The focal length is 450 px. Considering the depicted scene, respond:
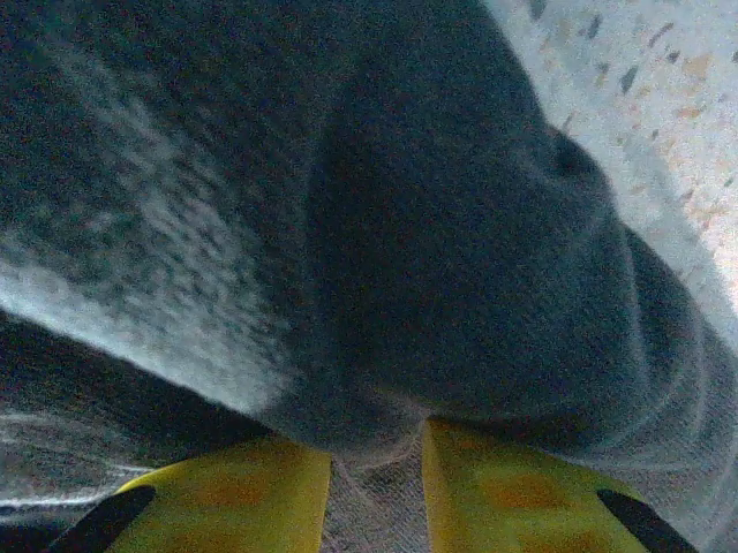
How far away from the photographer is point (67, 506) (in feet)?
0.28

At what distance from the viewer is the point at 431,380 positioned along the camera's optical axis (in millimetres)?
70

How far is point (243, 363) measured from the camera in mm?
62

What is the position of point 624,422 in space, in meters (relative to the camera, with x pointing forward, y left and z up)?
(0.077, -0.044, -0.025)

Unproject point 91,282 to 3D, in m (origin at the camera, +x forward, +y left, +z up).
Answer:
(0.051, 0.032, -0.001)

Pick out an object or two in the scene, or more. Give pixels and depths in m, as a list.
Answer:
- grey fabric (461,230): 0.061 m

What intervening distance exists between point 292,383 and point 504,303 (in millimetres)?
33

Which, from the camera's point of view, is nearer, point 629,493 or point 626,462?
point 629,493

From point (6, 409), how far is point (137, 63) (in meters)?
0.06

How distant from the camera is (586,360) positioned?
2.71 inches

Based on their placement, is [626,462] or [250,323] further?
[626,462]

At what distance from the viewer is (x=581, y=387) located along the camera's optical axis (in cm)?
7.0

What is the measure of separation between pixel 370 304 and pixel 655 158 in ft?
0.16

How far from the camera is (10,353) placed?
0.07 metres

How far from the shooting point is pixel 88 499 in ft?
0.29

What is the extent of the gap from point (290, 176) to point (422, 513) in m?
0.09

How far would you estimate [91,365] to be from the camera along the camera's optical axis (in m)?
0.07

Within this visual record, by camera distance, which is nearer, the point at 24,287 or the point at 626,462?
the point at 24,287
